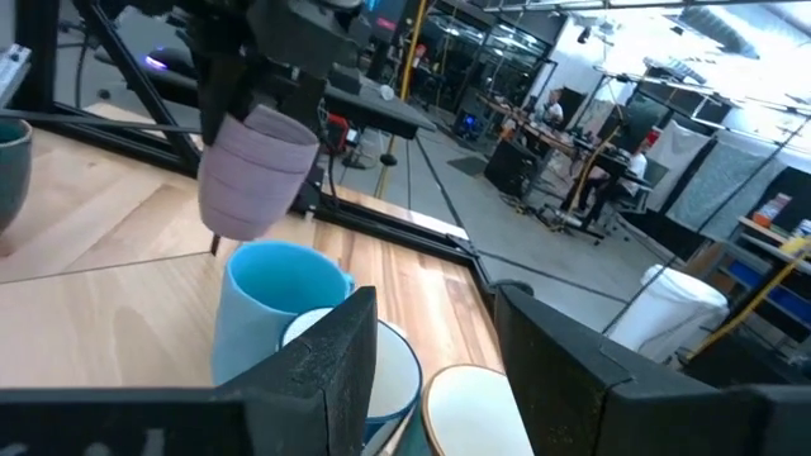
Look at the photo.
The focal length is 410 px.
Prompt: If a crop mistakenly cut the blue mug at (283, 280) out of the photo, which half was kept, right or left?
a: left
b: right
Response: b: right

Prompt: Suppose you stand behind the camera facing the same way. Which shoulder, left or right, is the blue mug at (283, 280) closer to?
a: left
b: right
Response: a: left

